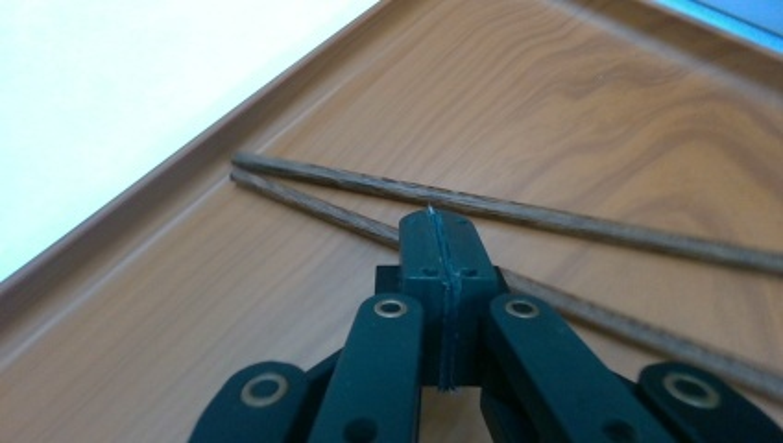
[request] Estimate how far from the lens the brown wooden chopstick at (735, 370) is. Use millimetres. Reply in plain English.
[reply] The brown wooden chopstick at (735, 370) appears at a camera distance of 101 millimeters.
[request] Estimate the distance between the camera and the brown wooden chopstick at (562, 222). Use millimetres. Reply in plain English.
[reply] The brown wooden chopstick at (562, 222) appears at a camera distance of 120 millimeters.
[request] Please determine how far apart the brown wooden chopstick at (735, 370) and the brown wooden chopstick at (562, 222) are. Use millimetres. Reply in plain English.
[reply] The segment joining the brown wooden chopstick at (735, 370) and the brown wooden chopstick at (562, 222) has a length of 55 millimeters.
